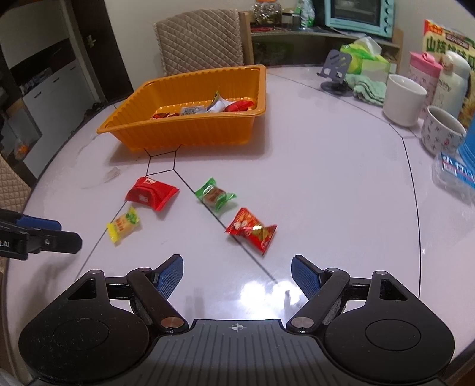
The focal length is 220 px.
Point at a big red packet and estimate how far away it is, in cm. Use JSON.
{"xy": [153, 193], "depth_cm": 25.5}
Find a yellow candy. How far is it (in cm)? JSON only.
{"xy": [123, 224], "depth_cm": 24.6}
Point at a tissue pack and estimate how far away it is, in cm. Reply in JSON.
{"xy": [368, 59], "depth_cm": 39.6}
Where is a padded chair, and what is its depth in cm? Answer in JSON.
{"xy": [202, 42], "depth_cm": 90.1}
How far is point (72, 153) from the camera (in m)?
0.414
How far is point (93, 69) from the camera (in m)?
2.170
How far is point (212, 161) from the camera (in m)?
0.315
